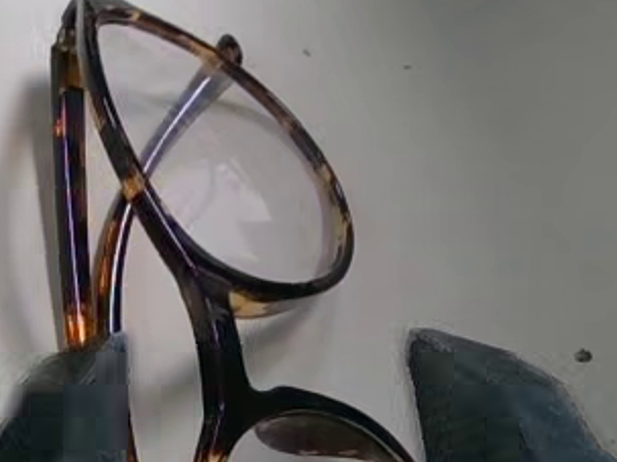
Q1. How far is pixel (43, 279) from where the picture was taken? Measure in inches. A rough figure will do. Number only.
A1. 5

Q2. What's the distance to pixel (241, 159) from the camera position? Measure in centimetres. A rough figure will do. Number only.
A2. 14

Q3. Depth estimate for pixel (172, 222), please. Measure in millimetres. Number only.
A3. 132

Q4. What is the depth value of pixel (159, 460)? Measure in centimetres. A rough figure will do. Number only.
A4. 11

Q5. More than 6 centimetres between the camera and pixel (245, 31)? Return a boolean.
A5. true

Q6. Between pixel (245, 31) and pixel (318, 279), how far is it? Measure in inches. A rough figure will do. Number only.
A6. 2

